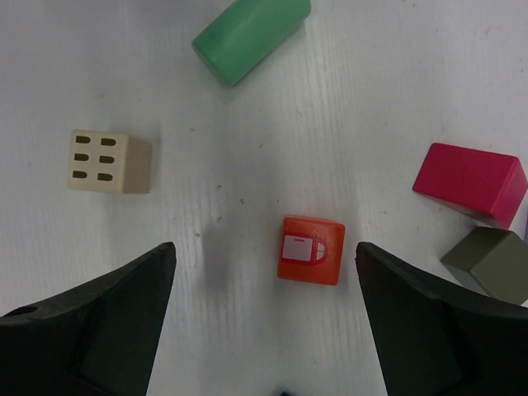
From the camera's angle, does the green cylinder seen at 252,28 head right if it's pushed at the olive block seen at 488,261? yes
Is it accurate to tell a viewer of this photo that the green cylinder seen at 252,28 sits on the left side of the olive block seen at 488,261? yes
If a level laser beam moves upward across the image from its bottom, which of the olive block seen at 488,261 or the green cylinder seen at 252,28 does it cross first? the olive block
